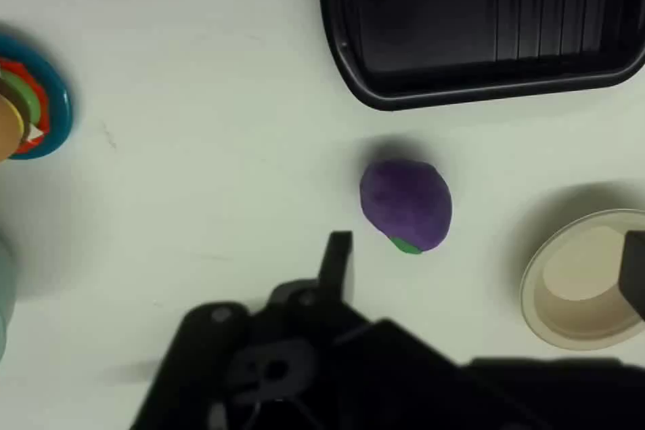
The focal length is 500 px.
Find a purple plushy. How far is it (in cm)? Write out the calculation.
Location: (404, 188)
Edges: (406, 160), (406, 251)
Size in the image = 251 - 160 = 91 px
Physical size ≈ 7.2 cm
Distance from the camera = focal length × physical size / size in the image = 500 × 7.2 / 91 = 39.6 cm
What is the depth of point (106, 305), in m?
0.465
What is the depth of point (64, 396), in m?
0.507
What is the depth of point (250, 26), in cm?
37.0
